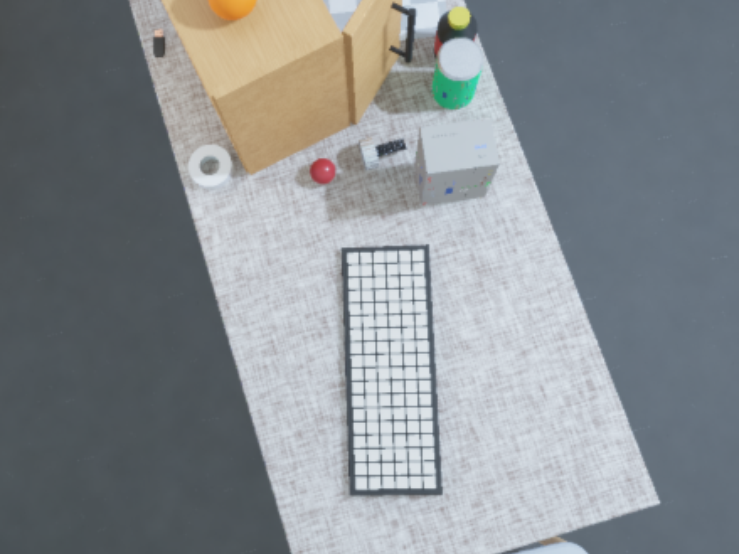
- point <435, 86> to the box near <455, 160> dist (feet): 0.6
- the box near <455, 160> z-depth (feet): 4.0
- point <303, 135> z distance from camera (feet): 4.4
- distance from camera to point <223, 157> (feet): 4.5
- depth of point <537, 117> (feet): 7.7
- point <537, 117> to point <236, 130> dist (feet): 4.4
- sensor-to-point <236, 130> distance (feet): 3.9
